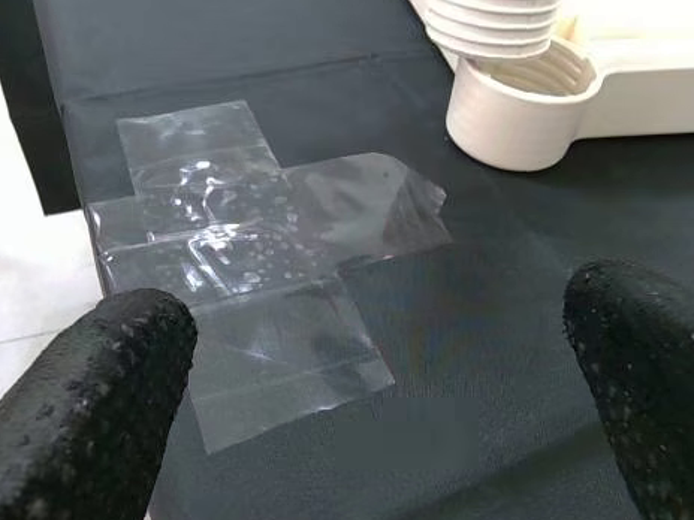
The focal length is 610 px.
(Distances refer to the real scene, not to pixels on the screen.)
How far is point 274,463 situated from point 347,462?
0.022m

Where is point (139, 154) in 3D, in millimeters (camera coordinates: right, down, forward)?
(-88, -45, 257)

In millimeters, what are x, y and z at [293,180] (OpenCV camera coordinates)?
(-22, -34, 259)

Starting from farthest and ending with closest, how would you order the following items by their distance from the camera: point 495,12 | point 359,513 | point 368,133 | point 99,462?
point 368,133 → point 495,12 → point 359,513 → point 99,462

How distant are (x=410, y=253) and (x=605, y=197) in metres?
0.098

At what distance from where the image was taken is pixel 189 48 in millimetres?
306

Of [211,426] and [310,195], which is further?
[310,195]

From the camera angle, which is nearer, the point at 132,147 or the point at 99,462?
the point at 99,462

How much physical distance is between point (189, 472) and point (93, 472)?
0.121 meters

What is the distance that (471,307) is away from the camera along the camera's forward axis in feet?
0.749

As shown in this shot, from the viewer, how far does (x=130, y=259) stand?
22.3 centimetres

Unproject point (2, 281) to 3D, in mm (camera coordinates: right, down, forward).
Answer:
(-569, 36, 998)

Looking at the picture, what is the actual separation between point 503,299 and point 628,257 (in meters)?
0.062

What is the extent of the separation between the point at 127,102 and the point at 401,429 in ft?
0.619

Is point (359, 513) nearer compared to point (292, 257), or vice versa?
point (359, 513)

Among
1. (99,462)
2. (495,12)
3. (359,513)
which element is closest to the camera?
(99,462)

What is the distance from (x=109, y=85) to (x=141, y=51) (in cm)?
3.2

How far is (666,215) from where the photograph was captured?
26.9 centimetres

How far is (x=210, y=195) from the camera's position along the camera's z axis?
9.83 inches

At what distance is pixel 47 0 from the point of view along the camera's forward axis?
321 millimetres

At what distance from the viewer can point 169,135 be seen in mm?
266

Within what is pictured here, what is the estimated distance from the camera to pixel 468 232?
252mm

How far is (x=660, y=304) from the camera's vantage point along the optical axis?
81 millimetres
